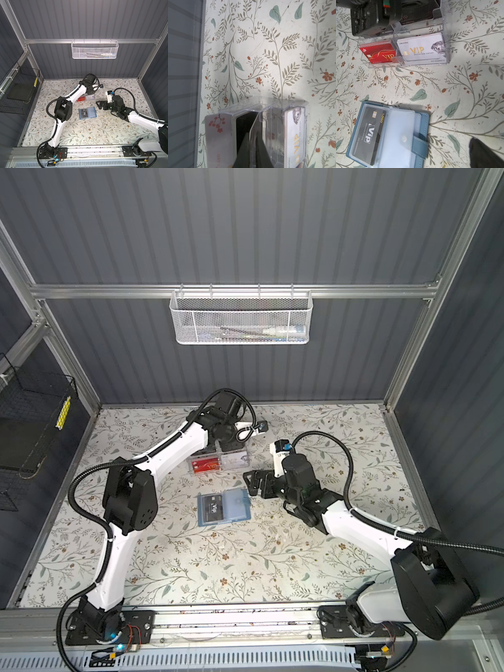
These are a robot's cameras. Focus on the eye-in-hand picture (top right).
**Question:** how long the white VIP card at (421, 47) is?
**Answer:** Approx. 0.085 meters

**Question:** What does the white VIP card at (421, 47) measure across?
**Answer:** Approx. 0.045 meters

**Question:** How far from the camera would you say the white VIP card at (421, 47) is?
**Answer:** Approx. 0.261 meters

